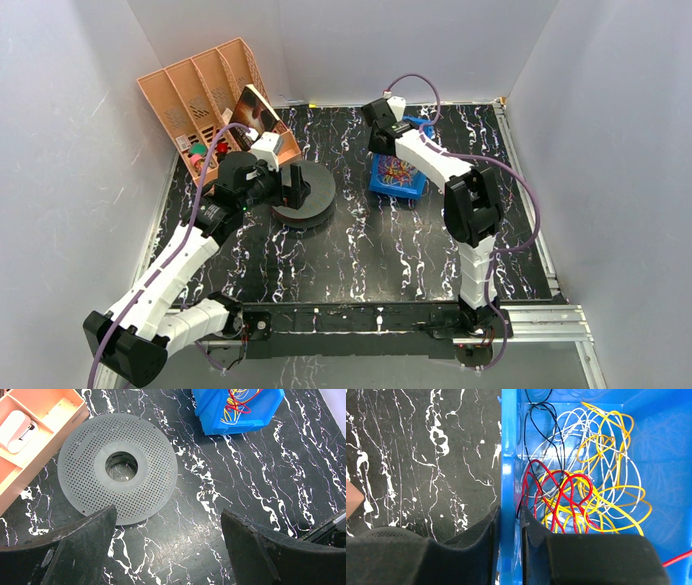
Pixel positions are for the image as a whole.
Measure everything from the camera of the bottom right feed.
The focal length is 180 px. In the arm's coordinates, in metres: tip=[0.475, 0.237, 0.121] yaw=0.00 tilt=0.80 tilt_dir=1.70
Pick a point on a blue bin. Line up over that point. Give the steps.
Blue bin: pixel (668, 446)
Spot straight below the gripper: (509, 509)
Error right in the picture ≈ 0.137 m
Error up in the picture ≈ 0.054 m
Picture right, in the arm's axes = (cos(yaw), sin(yaw)) = (cos(0.00), sin(0.00)) = (1.000, 0.000)
Picture up, in the arm's axes = (-sin(yaw), cos(yaw)) = (0.000, 1.000)
Move = error right × picture right + error up × picture up = 0.137 × (1.000, 0.000) + 0.054 × (0.000, 1.000) = (0.137, 0.054) m
Target = tip + move = (0.475, 0.237) + (0.137, 0.054) = (0.612, 0.291) m
Length of the move = √(0.137² + 0.054²) = 0.147 m
Lined up before moving (within 0.02 m)? 0.147 ≥ 0.02, so no
